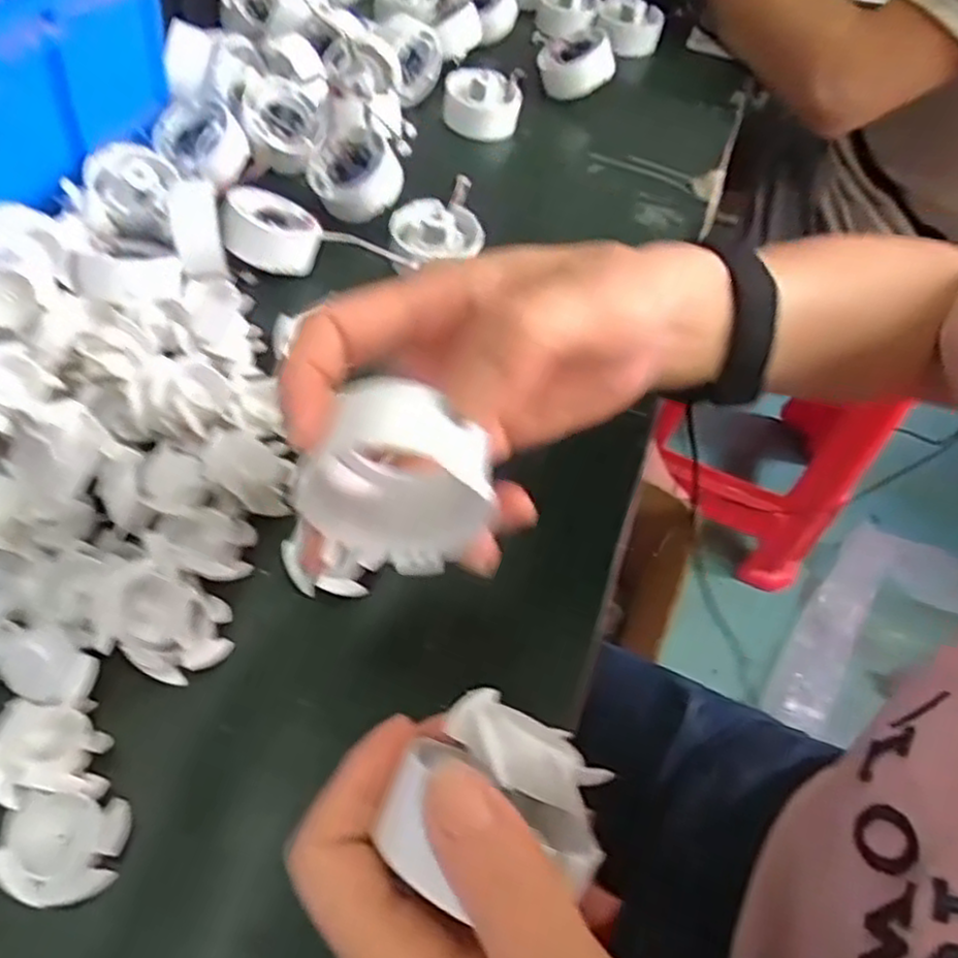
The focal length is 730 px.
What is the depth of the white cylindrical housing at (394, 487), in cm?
20.9
